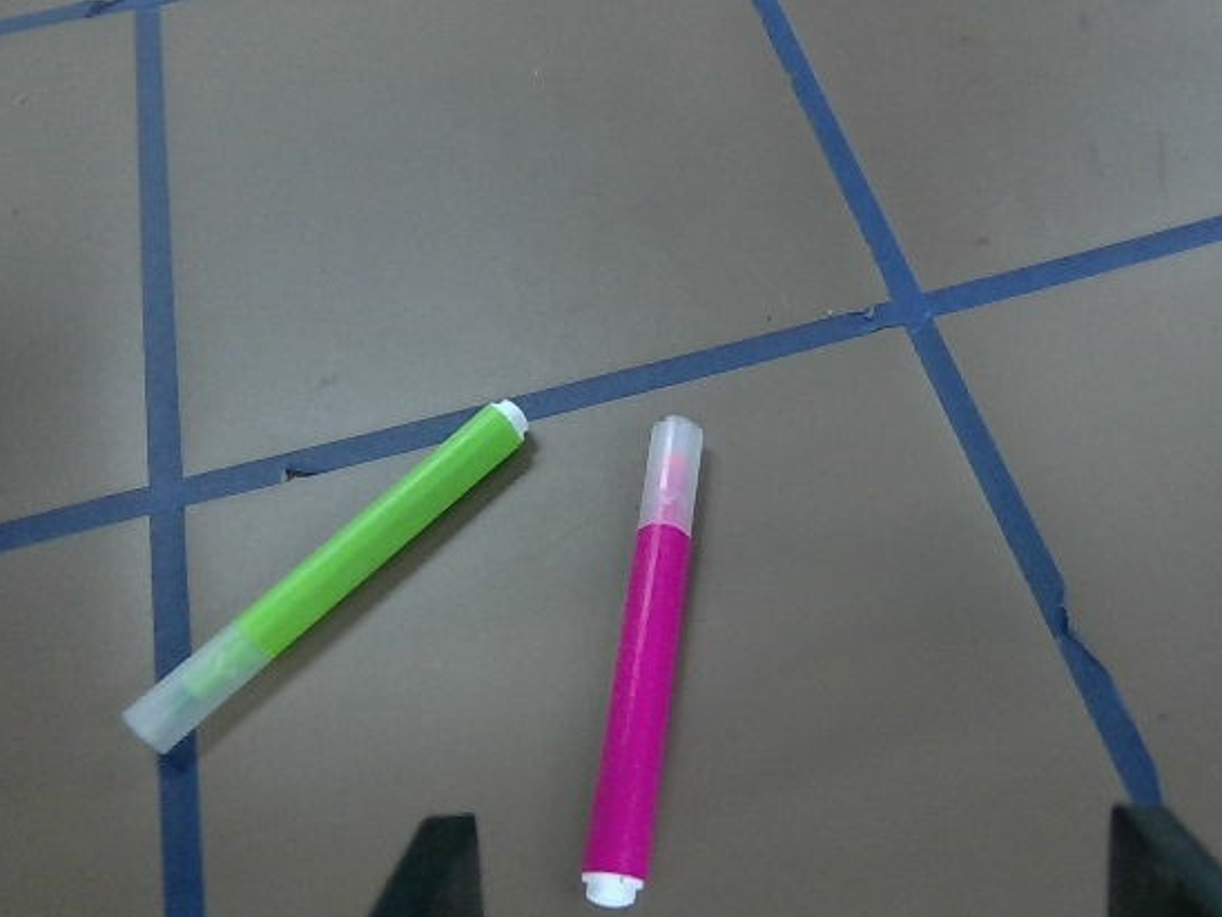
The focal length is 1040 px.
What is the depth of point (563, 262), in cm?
35.3
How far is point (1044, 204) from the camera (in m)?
0.36
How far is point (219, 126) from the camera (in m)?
0.39
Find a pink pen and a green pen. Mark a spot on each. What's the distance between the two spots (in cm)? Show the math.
Pink pen: at (641, 665), depth ≈ 27.4 cm
Green pen: at (326, 576), depth ≈ 28.6 cm
Offset across the image ≈ 9.0 cm
Depth offset = 28.6 - 27.4 = 1.2 cm
Total distance = √(offset across the image² + depth offset²) = √(9.0² + 1.2²) = 9.1 cm
